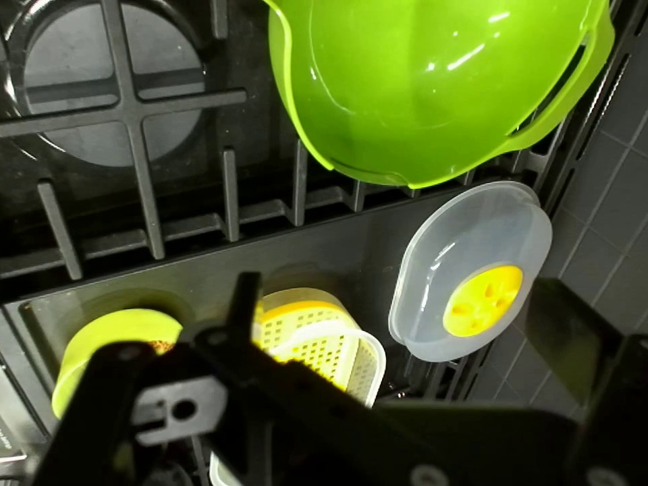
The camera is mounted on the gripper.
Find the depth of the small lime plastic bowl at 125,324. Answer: 15.4 inches.
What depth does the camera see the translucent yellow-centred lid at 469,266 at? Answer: 19.6 inches.
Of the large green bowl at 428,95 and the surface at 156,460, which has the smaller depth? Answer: The surface at 156,460.
